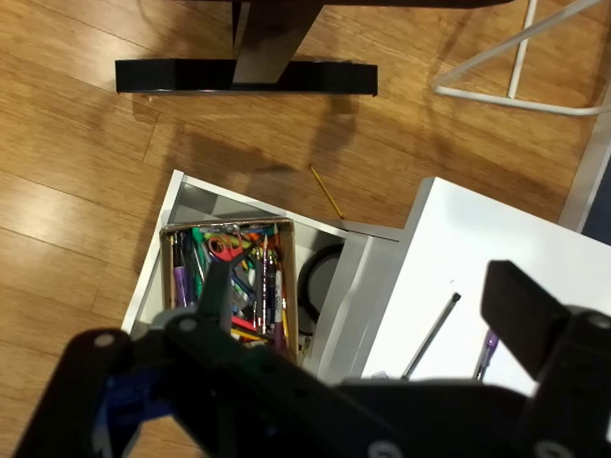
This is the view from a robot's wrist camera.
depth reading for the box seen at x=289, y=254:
72.8 cm
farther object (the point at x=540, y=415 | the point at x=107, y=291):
The point at x=107, y=291
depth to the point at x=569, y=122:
143.4 cm
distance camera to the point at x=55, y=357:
117.4 cm
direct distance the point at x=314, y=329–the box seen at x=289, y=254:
18.3 cm
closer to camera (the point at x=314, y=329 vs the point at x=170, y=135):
The point at x=314, y=329
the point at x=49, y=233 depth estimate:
115.0 cm
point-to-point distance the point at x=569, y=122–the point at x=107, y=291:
139.4 cm
